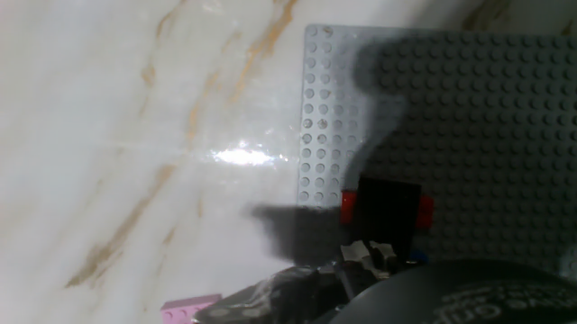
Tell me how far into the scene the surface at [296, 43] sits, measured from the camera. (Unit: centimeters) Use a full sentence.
The range from the camera to the surface at [296, 43] is 21.6 centimeters.

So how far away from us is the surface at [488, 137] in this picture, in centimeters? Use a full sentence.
The camera's distance to the surface at [488, 137] comes out to 21.8 centimeters.

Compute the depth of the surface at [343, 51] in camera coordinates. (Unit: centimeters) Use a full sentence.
The surface at [343, 51] lies at roughly 21.4 centimeters from the camera.

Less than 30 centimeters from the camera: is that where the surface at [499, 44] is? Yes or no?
Yes.

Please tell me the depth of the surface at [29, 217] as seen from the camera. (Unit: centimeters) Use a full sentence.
The camera sees the surface at [29, 217] at a depth of 23.0 centimeters.

